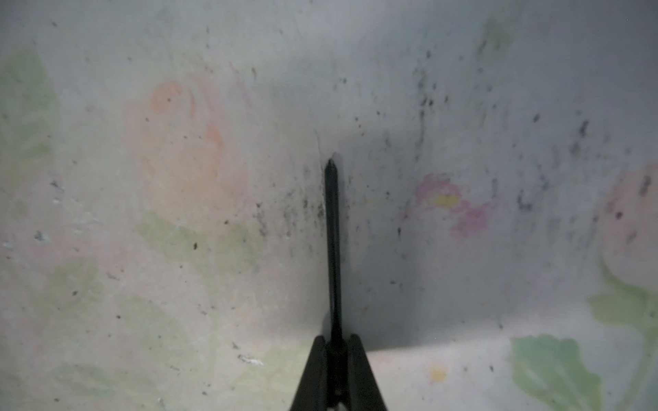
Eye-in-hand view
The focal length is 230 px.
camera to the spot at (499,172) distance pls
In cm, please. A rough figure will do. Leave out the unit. 7
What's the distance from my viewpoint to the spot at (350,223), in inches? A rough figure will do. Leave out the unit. 3
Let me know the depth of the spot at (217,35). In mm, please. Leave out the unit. 70
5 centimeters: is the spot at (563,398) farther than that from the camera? yes
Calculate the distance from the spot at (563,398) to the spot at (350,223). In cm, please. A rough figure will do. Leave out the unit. 11
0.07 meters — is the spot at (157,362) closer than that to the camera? no
